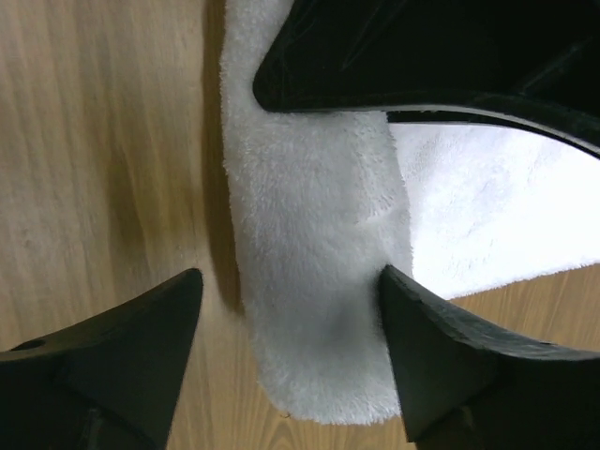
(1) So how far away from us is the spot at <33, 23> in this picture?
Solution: 13.0cm
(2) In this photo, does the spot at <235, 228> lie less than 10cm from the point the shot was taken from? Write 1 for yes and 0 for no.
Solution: 0
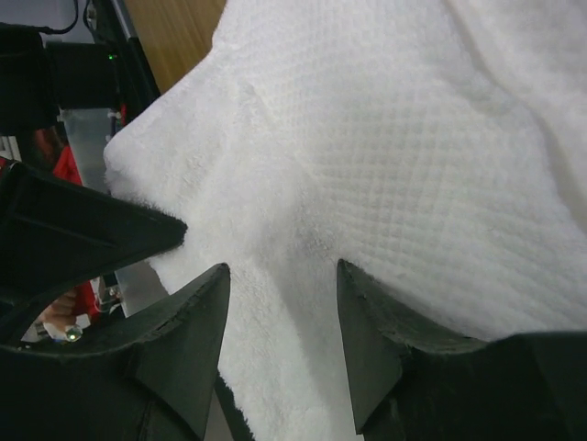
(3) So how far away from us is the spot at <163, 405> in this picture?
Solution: 7.4cm
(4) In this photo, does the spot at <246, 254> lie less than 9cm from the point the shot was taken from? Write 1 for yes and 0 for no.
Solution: 0
